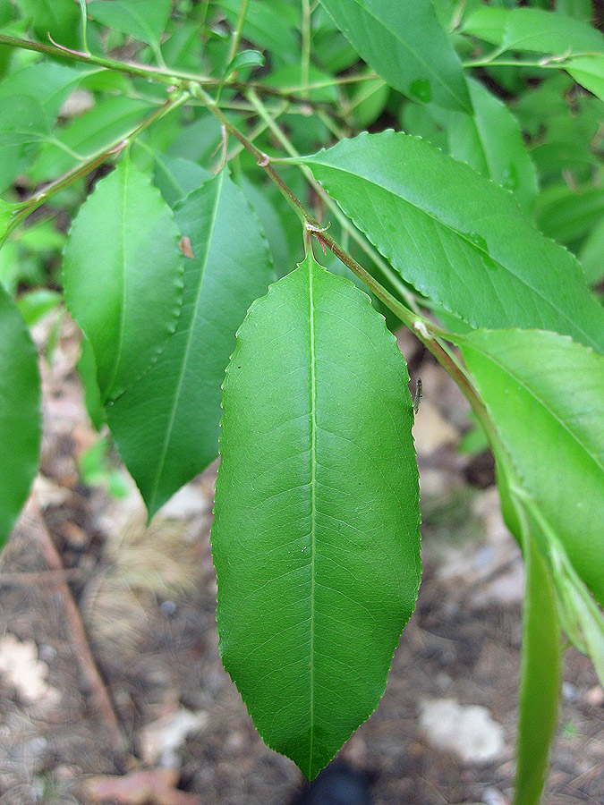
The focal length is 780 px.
I'd like to know the width of the large hanging leaf at (316, 512). Report lengths in cm. Number only.
3.9

How far from the camera would you say the large hanging leaf at (316, 512) is? Report lengths in cm. Number only.
14.8

What's your best estimate of how long the large hanging leaf at (316, 512) is? Report lengths in cm. Number only.
10.0

